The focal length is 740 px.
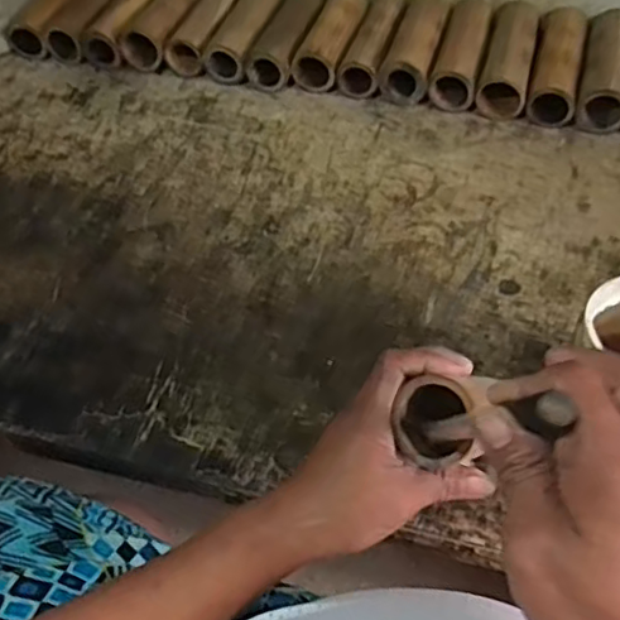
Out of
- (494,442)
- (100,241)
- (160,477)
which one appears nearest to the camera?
(494,442)

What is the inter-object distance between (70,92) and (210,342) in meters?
0.456

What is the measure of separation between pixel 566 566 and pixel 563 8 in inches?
33.00

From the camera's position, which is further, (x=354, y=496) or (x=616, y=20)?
(x=616, y=20)

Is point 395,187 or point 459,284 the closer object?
point 459,284

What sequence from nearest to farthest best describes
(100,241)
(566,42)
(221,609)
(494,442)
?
(494,442) < (221,609) < (100,241) < (566,42)

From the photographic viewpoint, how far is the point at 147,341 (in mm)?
689

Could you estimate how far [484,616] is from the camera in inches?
15.00

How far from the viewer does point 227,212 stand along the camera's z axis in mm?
784

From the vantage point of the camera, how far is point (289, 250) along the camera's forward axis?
740mm

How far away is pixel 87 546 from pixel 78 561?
0.052 feet

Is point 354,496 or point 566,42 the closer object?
point 354,496

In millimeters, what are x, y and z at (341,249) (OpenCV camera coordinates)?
(32, -61, 735)

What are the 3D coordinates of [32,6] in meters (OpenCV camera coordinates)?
(-0.375, -0.409, 0.996)

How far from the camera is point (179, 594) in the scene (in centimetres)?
40.2

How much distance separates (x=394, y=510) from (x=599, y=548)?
18.0 centimetres

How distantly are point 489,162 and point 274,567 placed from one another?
543 mm

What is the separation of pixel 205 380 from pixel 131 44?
1.661 ft

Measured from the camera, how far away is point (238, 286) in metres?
0.718

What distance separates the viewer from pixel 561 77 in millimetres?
815

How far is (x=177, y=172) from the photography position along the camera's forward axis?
0.833 metres

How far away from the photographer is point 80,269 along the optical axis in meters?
0.753

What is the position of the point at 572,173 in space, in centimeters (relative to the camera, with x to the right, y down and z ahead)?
(28.4, -14.7, 79.1)
